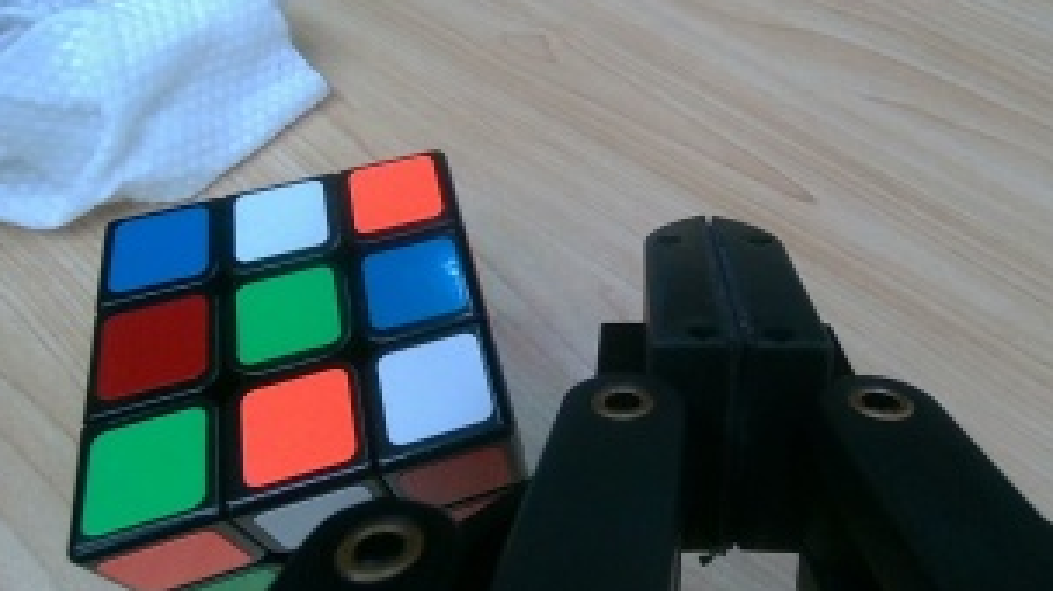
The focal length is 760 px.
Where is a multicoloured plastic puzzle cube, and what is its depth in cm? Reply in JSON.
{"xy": [297, 384], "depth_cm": 10.3}
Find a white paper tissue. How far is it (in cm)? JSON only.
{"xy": [92, 102], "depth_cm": 17.9}
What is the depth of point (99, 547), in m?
0.090
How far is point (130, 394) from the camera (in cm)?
10.1
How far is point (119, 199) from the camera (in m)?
0.197
